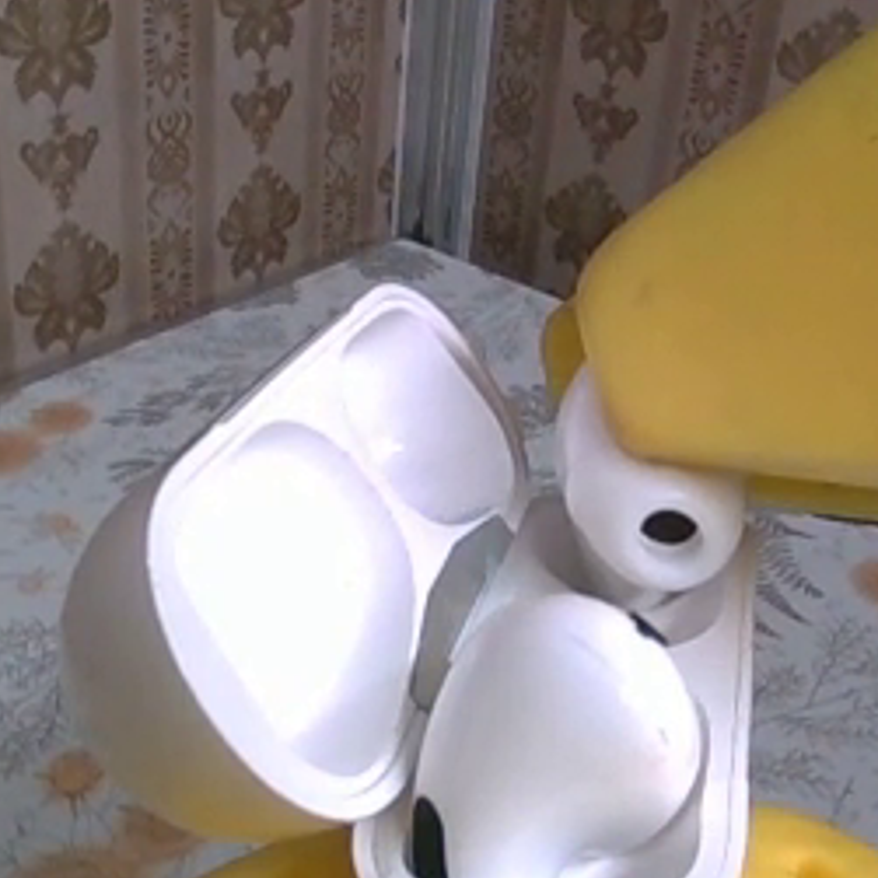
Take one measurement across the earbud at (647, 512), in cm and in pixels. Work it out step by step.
True span ≈ 1.5 cm
Edges: (558, 443), (718, 568)
Span in the image = √((718 − 558)² + (568 − 443)²) = 203 px
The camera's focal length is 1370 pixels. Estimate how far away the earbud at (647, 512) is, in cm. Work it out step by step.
Distance = focal length × true span ÷ span in the image = 1370 × 1.5 ÷ 203 = 10.1 cm
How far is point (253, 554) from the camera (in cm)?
7.3
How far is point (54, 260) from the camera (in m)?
0.712
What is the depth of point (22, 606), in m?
0.527
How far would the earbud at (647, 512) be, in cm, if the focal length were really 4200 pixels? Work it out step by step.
Distance = focal length × true span ÷ span in the image = 4200 × 1.5 ÷ 203 = 31.0 cm
